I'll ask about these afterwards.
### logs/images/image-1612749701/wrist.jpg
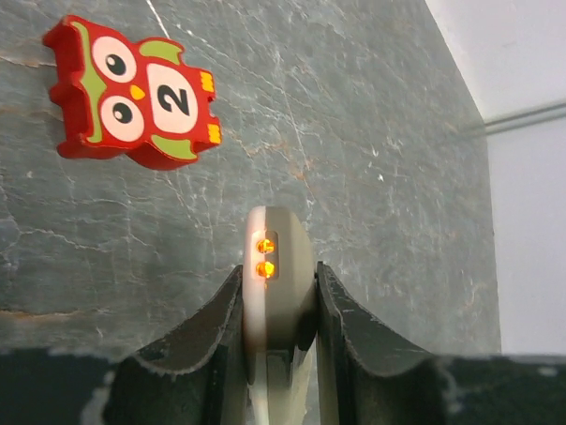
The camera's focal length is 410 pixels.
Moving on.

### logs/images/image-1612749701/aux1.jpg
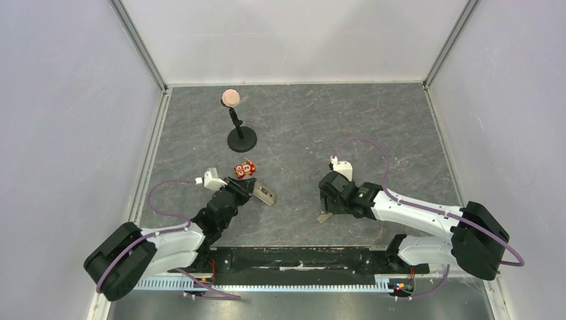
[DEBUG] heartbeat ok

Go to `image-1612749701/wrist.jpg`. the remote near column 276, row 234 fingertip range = 32 mm
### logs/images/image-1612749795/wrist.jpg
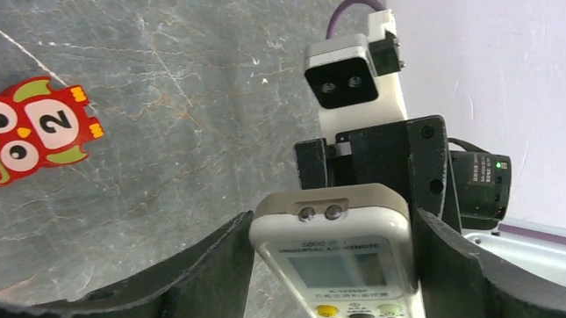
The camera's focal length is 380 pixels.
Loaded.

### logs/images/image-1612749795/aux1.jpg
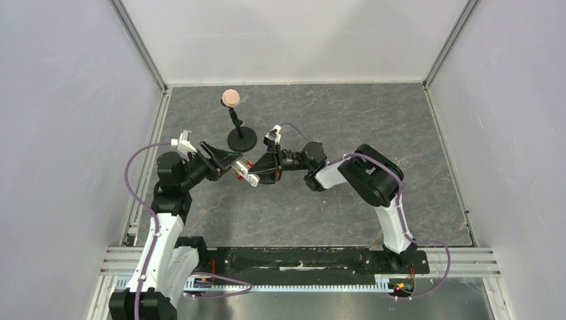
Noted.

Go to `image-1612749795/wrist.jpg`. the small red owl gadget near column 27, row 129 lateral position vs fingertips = Left: 178 mm
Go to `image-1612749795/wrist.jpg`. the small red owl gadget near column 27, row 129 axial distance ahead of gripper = 77 mm
